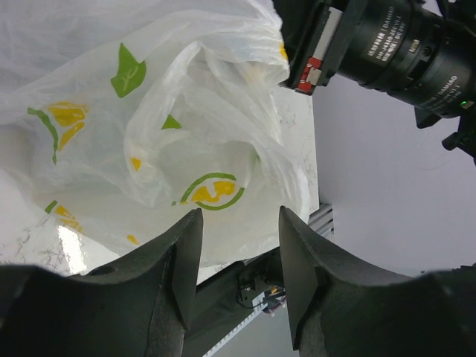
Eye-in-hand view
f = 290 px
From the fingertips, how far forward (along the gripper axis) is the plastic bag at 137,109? ~1.9in
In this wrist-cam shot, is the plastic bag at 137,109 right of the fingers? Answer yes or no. no
